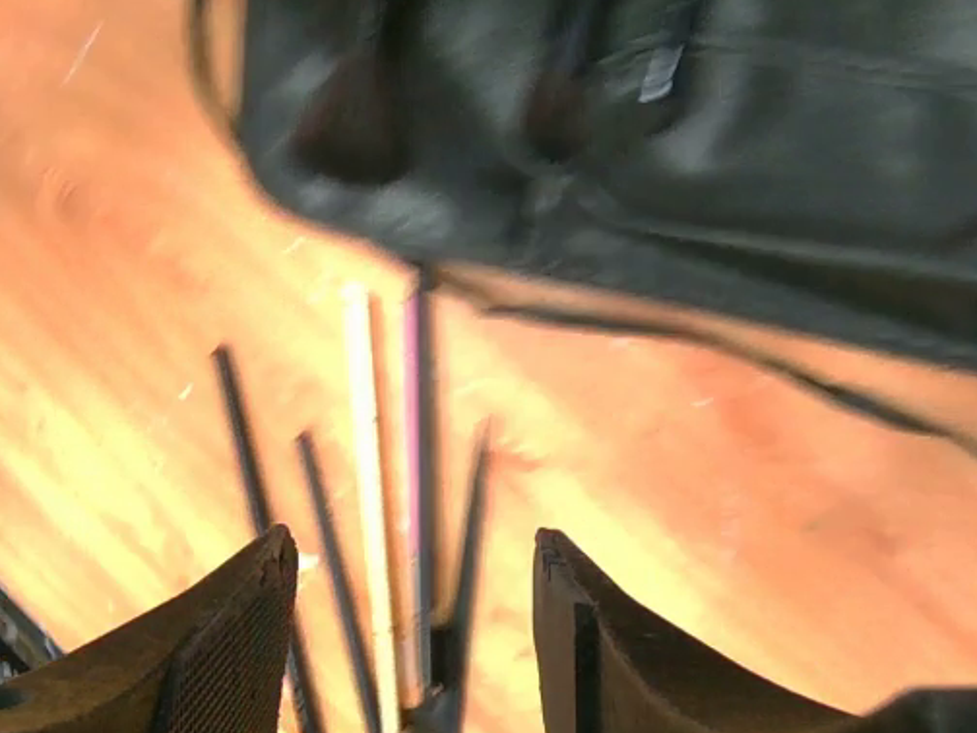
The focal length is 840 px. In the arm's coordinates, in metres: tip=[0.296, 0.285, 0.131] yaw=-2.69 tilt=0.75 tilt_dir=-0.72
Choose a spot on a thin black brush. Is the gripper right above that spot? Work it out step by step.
Thin black brush: pixel (665, 94)
Spot straight below the gripper: (562, 433)
Error right in the image ≈ 0.028 m
Error up in the image ≈ 0.096 m
Image right, in the arm's axes = (cos(yaw), sin(yaw)) = (cos(-2.69), sin(-2.69)) = (-0.900, -0.436)
Image up, in the arm's axes = (-sin(yaw), cos(yaw)) = (0.436, -0.900)
Move = error right × image right + error up × image up = 0.028 × (-0.900, -0.436) + 0.096 × (0.436, -0.900) = (0.017, -0.099) m
New position = tip + move = (0.296, 0.285) + (0.017, -0.099) = (0.313, 0.186) m
Length of the move = √(0.017² + (-0.099)²) = 0.100 m
Lined up (within 0.02 m)? 0.100 ≥ 0.02, so no
